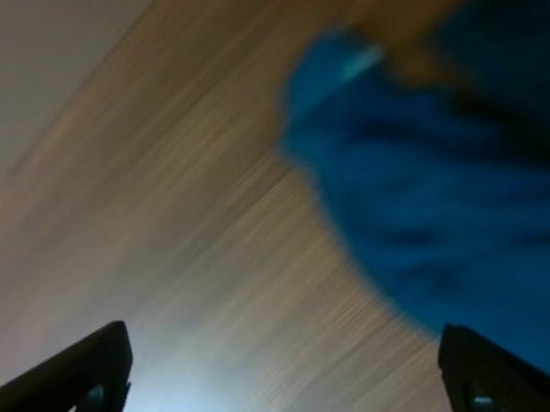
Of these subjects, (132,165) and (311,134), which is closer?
(311,134)

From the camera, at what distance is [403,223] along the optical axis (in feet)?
0.884

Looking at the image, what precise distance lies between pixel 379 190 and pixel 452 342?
18.7cm

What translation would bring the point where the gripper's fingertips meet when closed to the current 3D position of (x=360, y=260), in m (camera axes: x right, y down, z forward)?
(0.062, 0.008, 0.192)

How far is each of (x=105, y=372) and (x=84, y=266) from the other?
1.101 feet

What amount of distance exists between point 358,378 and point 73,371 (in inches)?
9.84

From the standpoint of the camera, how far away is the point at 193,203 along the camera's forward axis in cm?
35.0

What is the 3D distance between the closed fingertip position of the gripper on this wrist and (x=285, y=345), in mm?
219

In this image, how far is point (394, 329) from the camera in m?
0.274

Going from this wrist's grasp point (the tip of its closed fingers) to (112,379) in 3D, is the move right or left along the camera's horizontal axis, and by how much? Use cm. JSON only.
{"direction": "left", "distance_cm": 4.2}

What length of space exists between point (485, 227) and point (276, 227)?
159 millimetres

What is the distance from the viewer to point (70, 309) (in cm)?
37.7

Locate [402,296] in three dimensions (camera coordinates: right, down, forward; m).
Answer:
(0.094, 0.067, 0.270)

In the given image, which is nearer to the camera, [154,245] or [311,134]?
[311,134]

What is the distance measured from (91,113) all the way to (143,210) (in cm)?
13.3

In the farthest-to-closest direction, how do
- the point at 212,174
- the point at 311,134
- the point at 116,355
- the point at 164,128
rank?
1. the point at 164,128
2. the point at 212,174
3. the point at 311,134
4. the point at 116,355

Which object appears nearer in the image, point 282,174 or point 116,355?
point 116,355

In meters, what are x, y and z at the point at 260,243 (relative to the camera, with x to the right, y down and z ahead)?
(-0.012, 0.032, 0.321)

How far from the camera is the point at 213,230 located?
0.338 m

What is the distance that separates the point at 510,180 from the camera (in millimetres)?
240

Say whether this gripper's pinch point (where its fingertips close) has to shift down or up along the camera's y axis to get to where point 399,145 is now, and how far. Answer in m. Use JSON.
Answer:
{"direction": "up", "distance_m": 0.078}

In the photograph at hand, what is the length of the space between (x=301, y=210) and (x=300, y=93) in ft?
0.317

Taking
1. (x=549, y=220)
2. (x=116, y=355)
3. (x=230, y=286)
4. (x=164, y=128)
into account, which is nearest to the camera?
(x=116, y=355)

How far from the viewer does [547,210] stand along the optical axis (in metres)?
0.230

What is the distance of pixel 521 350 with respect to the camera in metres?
0.232

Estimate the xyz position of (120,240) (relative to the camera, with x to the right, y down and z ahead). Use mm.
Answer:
(-150, 34, 370)

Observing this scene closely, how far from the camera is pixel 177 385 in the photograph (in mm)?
326
